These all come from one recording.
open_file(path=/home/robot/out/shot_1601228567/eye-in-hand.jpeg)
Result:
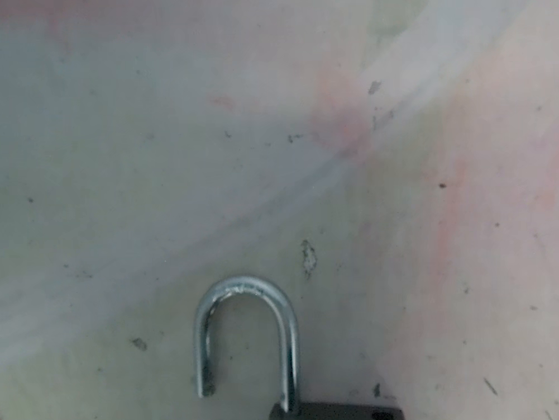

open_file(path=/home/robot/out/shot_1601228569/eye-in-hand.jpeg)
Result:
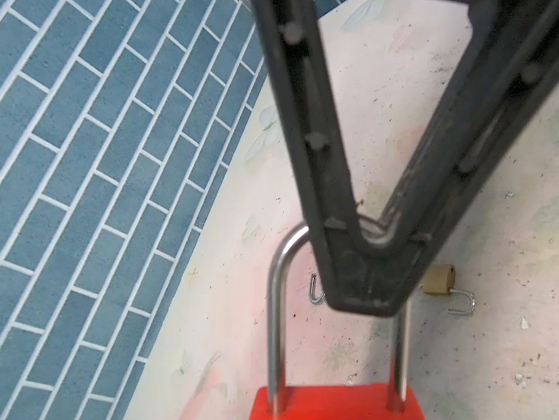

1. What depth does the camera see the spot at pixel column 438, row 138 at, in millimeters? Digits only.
68
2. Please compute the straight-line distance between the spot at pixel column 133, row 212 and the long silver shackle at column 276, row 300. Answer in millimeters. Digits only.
585
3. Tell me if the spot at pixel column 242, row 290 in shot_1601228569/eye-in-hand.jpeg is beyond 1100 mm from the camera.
no
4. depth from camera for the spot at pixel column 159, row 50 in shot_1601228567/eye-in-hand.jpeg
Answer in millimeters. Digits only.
99
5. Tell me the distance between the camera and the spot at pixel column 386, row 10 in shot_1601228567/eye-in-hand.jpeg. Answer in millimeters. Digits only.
90
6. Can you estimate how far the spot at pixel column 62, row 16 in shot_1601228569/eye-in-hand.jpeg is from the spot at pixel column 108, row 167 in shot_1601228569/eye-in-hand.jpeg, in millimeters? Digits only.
198
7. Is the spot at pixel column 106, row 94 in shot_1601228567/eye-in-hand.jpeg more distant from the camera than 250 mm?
no
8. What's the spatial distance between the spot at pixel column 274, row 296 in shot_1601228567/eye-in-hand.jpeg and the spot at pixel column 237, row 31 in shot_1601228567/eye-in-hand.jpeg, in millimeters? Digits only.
60
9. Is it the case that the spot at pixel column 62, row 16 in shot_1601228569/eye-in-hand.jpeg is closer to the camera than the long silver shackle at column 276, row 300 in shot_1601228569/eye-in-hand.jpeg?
no
